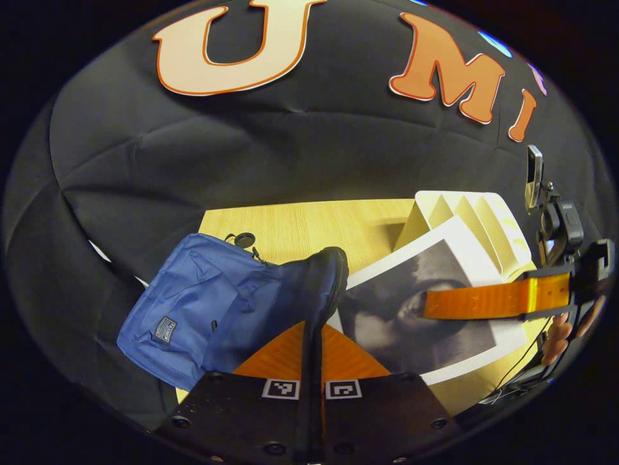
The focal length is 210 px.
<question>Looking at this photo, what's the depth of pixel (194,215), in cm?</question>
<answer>approx. 57.0 centimeters</answer>
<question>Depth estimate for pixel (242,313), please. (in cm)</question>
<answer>approx. 29.7 centimeters</answer>
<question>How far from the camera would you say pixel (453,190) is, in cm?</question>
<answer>approx. 61.8 centimeters</answer>
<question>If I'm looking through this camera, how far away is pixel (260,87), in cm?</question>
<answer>approx. 28.1 centimeters</answer>
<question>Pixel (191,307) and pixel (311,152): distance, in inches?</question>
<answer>approx. 17.1 inches</answer>
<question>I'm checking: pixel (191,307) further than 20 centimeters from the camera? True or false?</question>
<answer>true</answer>
